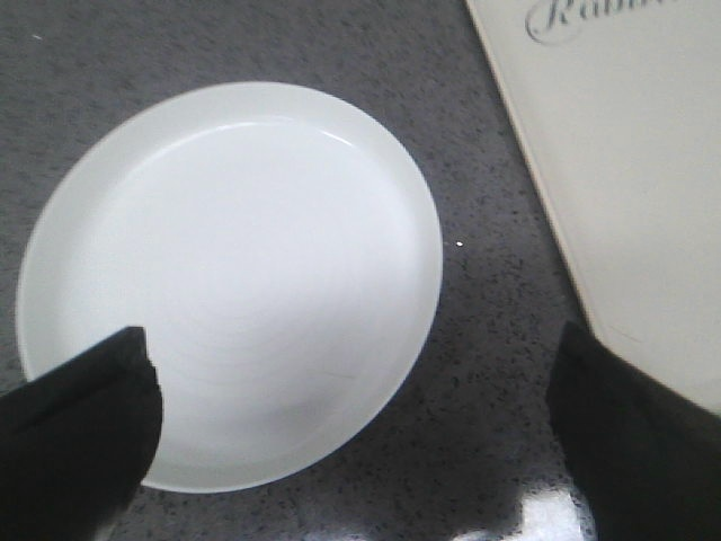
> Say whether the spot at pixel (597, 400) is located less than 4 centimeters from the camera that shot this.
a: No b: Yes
a: No
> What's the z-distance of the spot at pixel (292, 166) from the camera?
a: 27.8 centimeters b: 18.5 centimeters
a: 27.8 centimeters
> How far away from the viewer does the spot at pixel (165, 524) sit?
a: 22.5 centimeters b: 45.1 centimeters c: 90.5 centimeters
a: 22.5 centimeters
